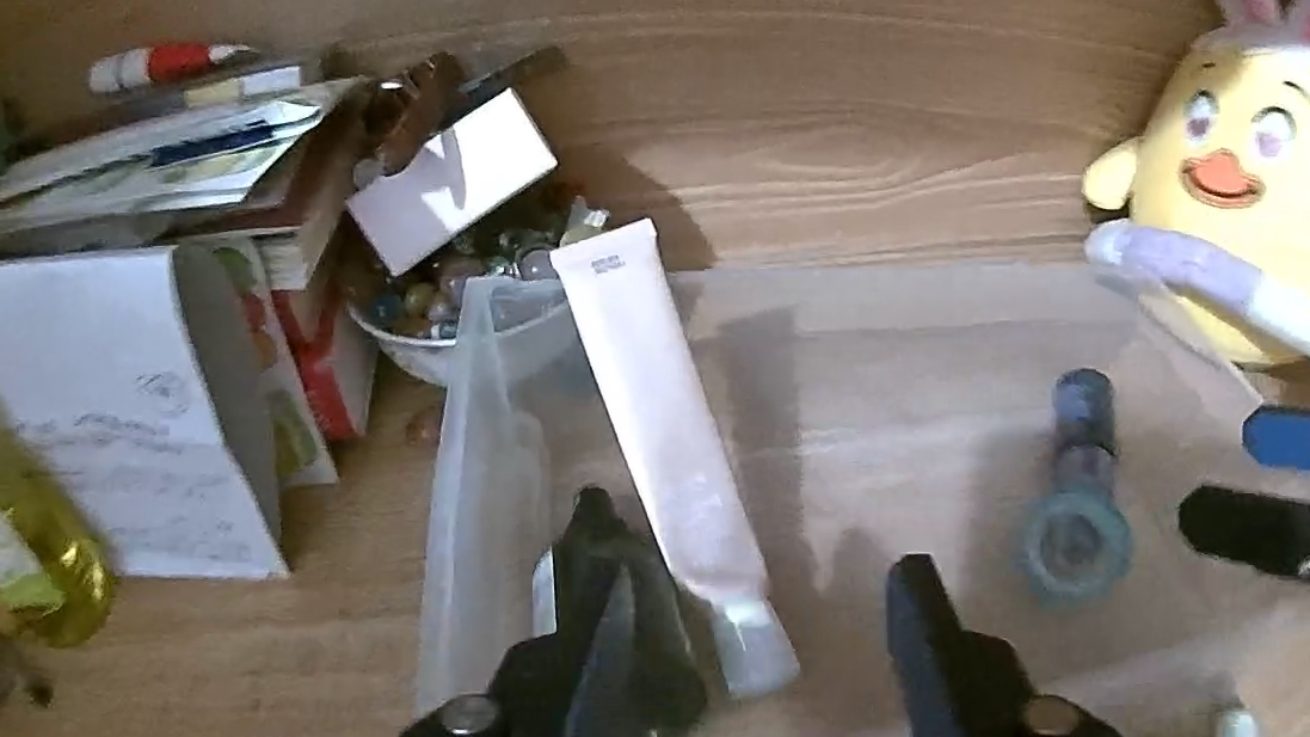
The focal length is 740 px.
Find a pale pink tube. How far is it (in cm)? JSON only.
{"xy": [659, 444], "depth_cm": 20.8}
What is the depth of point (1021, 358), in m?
0.291
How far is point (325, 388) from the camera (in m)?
0.232
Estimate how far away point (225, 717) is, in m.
0.174
